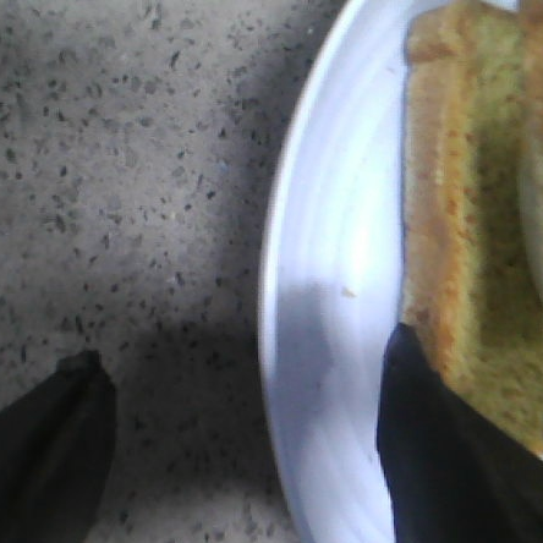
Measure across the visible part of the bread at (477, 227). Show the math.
Real size: about 2.9 cm
Edges: (406, 231), (520, 225)
Size in pixels = sqrt((520 - 406)^2 + (231 - 225)^2) = 114 px
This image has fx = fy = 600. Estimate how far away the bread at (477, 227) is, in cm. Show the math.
Distance = focal length * real size / size in pixels = 600 * 2.9 / 114 = 15.3 cm
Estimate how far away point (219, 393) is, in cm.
14.8
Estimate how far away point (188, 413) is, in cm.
14.5
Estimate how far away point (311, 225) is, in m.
0.142
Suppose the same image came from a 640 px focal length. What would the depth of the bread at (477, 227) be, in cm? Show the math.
Distance = focal length * real size / size in pixels = 640 * 2.9 / 114 = 16.3 cm
